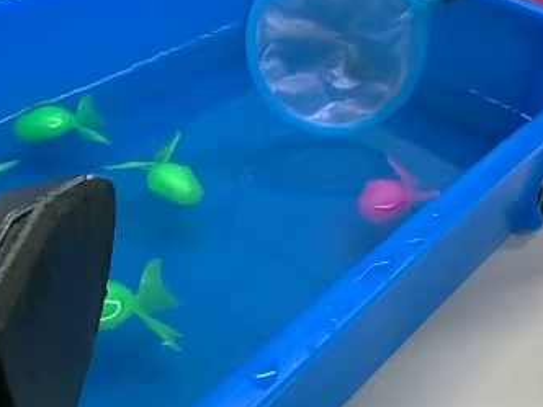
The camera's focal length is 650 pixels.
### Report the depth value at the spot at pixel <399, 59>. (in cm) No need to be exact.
27 cm.

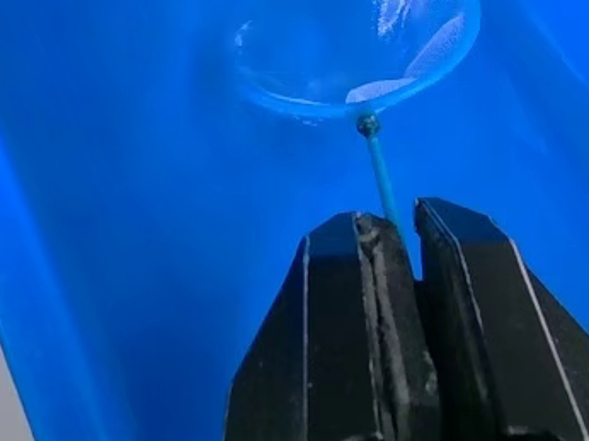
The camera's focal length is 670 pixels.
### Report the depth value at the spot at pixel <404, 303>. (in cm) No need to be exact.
7 cm.

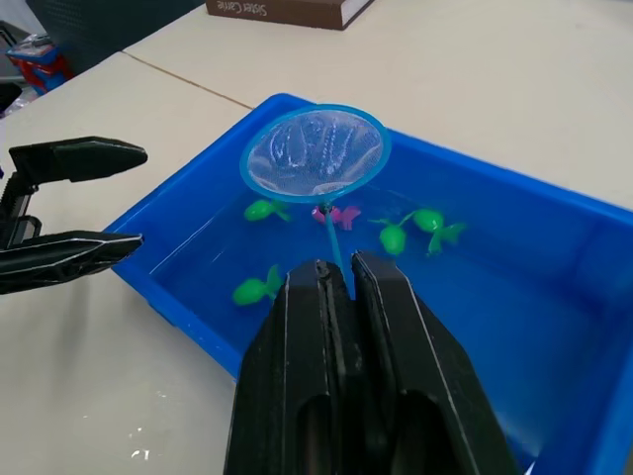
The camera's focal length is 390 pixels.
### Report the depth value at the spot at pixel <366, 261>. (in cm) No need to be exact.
8 cm.

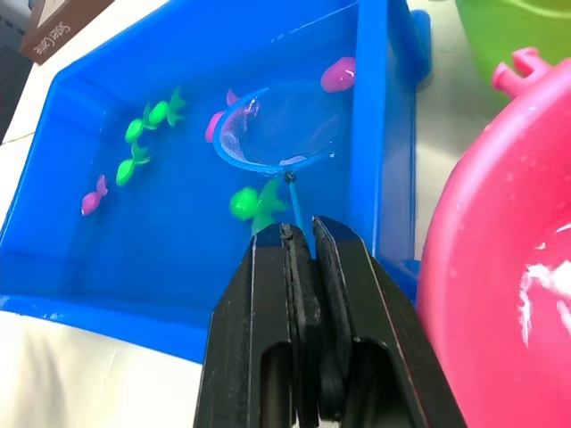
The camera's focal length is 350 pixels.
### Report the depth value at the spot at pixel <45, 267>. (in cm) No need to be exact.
28 cm.

